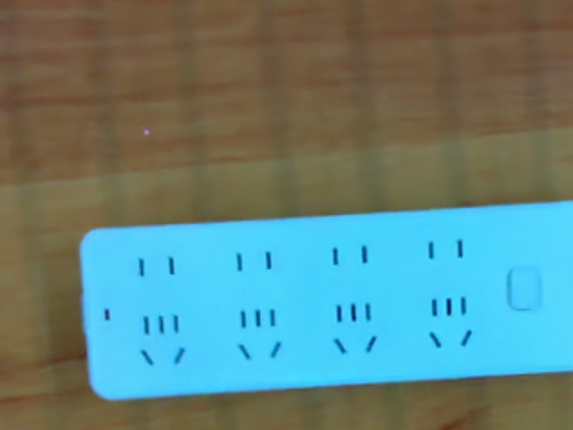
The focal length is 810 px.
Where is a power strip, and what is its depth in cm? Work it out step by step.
Location: (427, 295)
Opposite edges: (342, 215), (352, 384)
Size in the image = √((352 − 342)² + (384 − 215)²) = 169 px
Physical size ≈ 7.4 cm
Distance from the camera = focal length × physical size ÷ size in the image = 810 × 7.4 ÷ 169 = 35.5 cm
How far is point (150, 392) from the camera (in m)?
0.35
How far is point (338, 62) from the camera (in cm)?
37.5
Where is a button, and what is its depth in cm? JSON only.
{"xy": [523, 295], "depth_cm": 35.3}
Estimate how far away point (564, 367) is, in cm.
35.6
